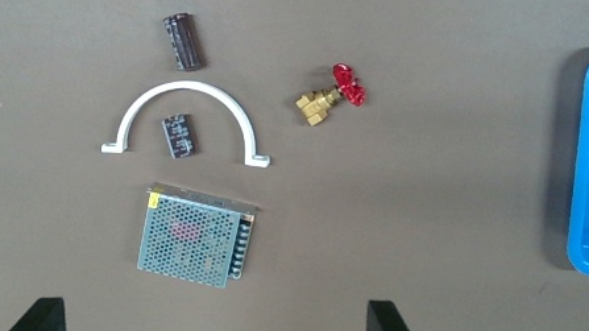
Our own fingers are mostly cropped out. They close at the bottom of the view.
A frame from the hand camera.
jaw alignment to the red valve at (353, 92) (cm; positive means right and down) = (+12.5, -7.3)
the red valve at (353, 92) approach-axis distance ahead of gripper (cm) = 40.2
